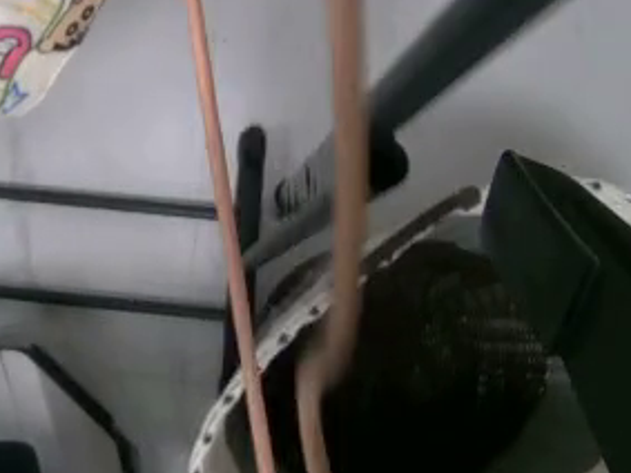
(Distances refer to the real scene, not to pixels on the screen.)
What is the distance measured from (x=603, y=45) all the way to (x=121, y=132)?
30.04 inches

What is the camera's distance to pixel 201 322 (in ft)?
3.441

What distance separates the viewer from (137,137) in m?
1.047

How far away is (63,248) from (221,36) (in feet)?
1.313

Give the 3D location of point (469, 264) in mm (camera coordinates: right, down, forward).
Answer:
(192, 34, 997)

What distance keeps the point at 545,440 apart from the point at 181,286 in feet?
1.641

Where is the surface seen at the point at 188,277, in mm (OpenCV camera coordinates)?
(-189, 61, 1050)

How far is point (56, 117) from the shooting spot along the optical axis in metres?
1.026

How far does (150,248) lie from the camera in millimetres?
1042

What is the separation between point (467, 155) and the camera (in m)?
1.166

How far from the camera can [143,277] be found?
1037mm

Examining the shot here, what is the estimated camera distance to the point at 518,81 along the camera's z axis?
46.69 inches

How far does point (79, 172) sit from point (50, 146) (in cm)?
6.1

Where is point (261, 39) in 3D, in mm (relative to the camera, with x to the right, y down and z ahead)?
(-84, -303, 1094)

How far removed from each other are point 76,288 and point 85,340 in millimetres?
76

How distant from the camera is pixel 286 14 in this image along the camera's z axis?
1105mm

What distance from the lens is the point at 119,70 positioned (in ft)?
3.436

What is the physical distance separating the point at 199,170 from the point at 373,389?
393mm
